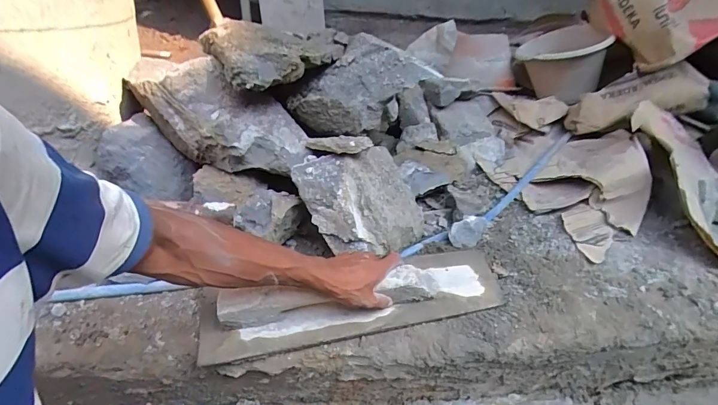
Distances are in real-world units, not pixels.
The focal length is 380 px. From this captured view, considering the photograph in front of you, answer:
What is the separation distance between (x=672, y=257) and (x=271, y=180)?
81.2 cm

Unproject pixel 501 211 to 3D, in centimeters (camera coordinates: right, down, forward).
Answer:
(32.6, 2.1, 87.2)

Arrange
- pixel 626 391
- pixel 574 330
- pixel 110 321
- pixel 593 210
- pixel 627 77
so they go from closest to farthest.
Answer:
pixel 110 321 → pixel 574 330 → pixel 626 391 → pixel 593 210 → pixel 627 77

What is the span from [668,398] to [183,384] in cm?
87.6

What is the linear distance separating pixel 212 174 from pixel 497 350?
578mm

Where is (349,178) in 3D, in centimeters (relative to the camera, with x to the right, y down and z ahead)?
(-1.6, -4.1, 66.7)

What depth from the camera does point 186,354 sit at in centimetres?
57.1

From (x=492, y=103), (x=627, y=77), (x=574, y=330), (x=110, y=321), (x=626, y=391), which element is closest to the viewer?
(x=110, y=321)

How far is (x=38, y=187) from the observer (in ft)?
0.764

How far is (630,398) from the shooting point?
72.4cm

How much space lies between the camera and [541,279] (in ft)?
2.313

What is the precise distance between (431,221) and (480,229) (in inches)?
4.06

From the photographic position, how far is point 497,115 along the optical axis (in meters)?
1.091

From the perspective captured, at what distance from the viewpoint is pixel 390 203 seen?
706 mm

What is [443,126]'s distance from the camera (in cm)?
102.7

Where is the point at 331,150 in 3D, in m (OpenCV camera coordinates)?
(-0.049, -0.094, 0.693)

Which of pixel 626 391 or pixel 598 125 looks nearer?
pixel 626 391

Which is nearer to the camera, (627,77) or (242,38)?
(242,38)

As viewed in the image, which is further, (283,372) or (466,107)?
(466,107)

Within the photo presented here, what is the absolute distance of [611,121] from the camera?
0.966m

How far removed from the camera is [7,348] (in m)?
0.227

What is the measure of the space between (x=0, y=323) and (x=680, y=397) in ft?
3.329

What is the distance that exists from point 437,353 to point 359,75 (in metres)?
0.508
